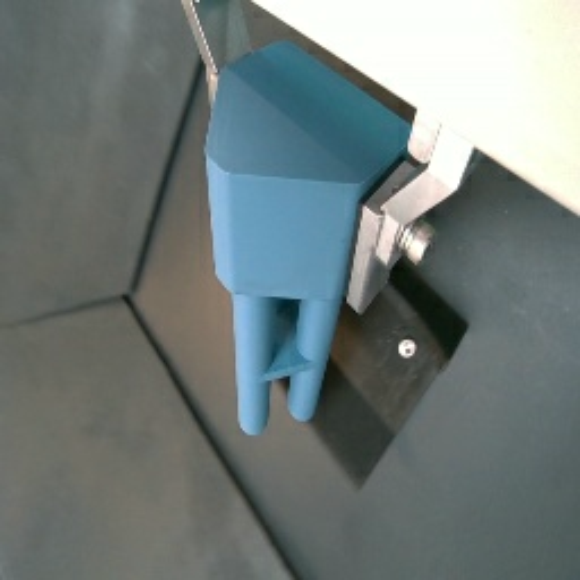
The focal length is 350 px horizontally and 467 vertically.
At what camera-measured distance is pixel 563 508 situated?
0.208 m

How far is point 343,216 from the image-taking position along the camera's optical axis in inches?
4.44

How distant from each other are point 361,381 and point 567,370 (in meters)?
0.124

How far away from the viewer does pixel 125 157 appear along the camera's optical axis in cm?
35.8

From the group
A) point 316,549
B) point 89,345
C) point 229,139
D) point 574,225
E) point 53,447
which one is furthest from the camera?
point 89,345

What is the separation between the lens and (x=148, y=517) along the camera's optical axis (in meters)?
0.338

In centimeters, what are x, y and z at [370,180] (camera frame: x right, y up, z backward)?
(2.7, 2.6, -10.9)

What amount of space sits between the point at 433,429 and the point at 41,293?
1.413ft

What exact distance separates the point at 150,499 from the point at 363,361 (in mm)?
236

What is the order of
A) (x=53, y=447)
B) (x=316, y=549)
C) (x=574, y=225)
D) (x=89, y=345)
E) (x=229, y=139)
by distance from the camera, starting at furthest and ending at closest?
(x=89, y=345) → (x=53, y=447) → (x=316, y=549) → (x=574, y=225) → (x=229, y=139)

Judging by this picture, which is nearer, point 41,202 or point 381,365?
point 381,365

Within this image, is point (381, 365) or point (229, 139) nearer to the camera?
point (229, 139)

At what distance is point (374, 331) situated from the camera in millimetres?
256

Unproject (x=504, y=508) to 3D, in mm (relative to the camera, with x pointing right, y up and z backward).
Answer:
(142, -106, -225)

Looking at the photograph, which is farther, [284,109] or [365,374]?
[365,374]

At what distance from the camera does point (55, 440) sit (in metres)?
0.371

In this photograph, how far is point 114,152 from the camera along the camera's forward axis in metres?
0.356

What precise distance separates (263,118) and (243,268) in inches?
1.56

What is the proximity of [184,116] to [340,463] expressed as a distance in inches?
11.14

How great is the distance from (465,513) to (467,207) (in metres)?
0.154

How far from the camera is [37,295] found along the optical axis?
0.414m

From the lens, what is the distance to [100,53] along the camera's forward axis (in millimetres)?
321

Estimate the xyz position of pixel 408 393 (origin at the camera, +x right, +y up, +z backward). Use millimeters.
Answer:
(88, -54, -246)
